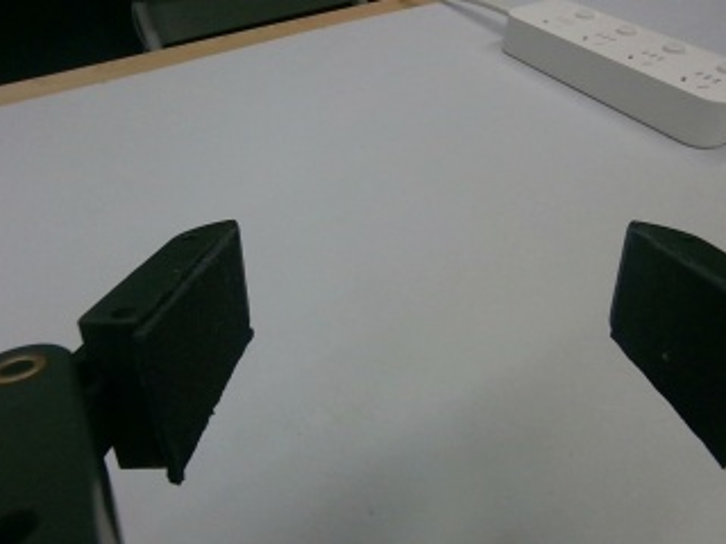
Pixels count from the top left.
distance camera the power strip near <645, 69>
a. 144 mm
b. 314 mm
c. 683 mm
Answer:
b
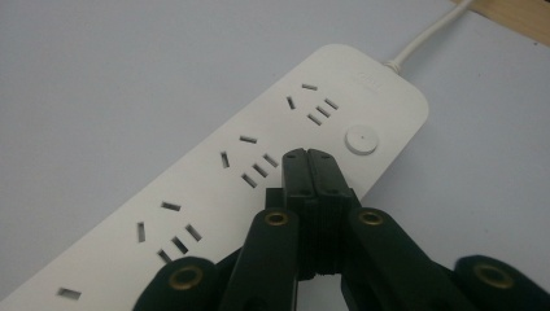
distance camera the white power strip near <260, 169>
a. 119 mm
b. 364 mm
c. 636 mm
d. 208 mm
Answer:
a
